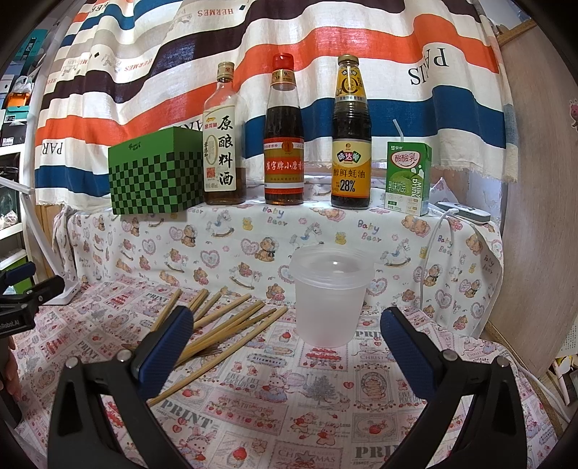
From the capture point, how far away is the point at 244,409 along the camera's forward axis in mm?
153

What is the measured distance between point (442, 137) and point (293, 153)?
0.21 metres

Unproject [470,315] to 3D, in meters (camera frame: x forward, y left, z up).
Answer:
(0.289, -0.340, -0.134)

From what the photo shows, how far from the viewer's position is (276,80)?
0.887 ft

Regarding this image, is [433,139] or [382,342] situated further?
[433,139]

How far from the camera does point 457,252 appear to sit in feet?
0.85

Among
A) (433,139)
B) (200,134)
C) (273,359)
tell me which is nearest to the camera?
(273,359)

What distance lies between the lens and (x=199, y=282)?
360 millimetres

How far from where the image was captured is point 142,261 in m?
0.36

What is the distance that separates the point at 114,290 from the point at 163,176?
0.819 ft

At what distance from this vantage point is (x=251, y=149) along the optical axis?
1.114 feet

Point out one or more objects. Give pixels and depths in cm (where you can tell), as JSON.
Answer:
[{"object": "cup", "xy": [330, 299], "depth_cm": 21.0}, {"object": "white cable", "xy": [437, 226]}, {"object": "drink carton", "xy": [408, 177], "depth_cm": 27.5}, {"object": "chopsticks", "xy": [231, 324], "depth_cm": 27.0}]

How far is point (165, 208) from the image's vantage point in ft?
0.99

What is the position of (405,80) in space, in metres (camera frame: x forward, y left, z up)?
(0.254, -0.197, 0.273)

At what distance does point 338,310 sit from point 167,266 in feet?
1.00

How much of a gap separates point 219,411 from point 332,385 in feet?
0.36

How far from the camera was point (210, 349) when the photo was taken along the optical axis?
0.744 ft

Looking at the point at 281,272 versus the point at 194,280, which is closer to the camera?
the point at 281,272
